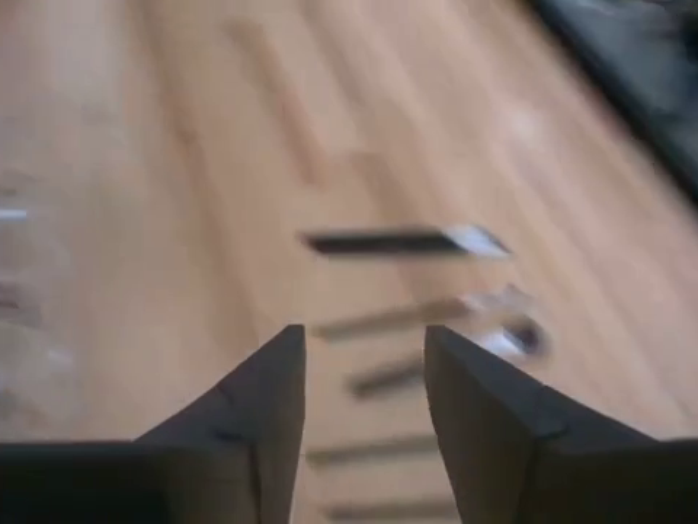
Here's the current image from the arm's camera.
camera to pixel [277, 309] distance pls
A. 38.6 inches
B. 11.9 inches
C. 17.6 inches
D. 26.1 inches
B

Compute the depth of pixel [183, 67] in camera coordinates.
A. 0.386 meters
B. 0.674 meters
A

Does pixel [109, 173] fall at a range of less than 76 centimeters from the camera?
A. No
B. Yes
B

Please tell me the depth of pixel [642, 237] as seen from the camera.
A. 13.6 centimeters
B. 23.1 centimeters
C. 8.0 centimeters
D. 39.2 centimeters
D

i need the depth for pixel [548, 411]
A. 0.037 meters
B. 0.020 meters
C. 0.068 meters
C

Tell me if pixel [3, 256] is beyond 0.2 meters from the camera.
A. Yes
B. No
A

